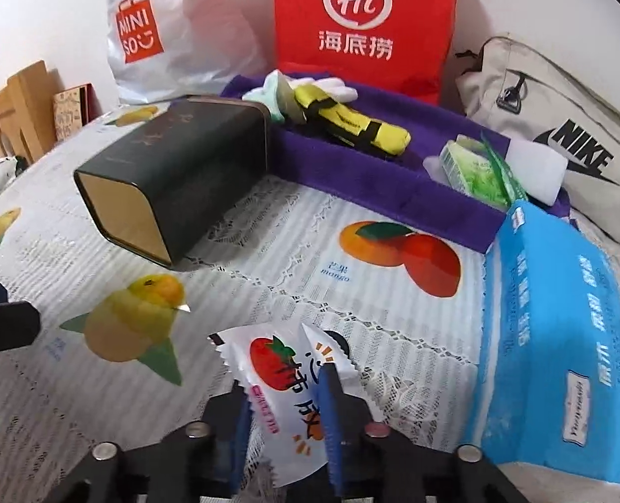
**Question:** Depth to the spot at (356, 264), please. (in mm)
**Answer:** 184 mm

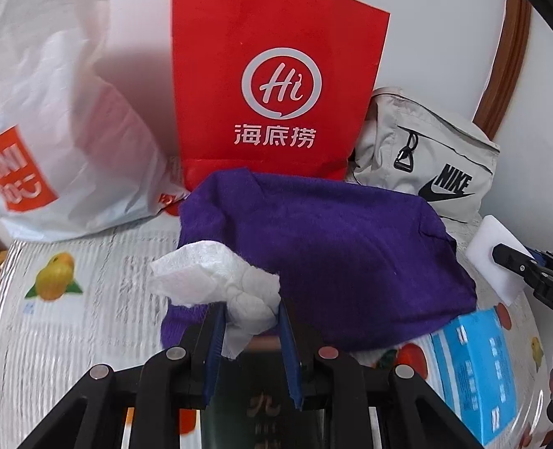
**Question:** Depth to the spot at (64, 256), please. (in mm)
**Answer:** 224 mm

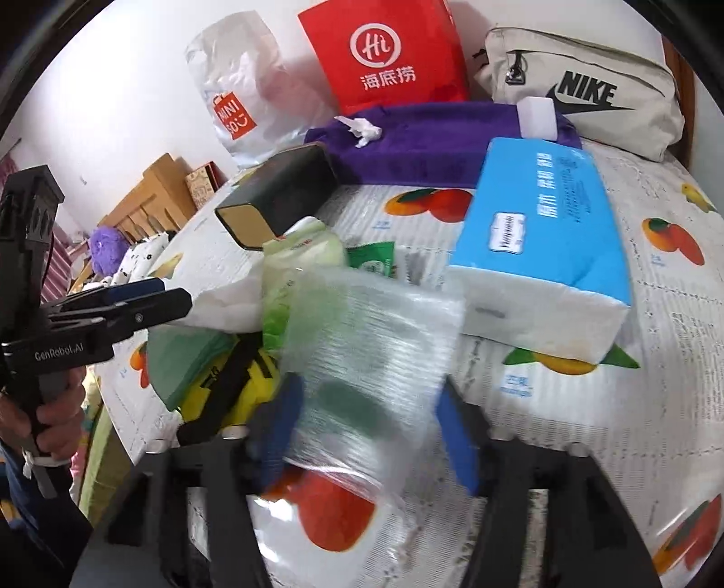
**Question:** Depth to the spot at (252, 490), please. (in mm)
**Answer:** 60 mm

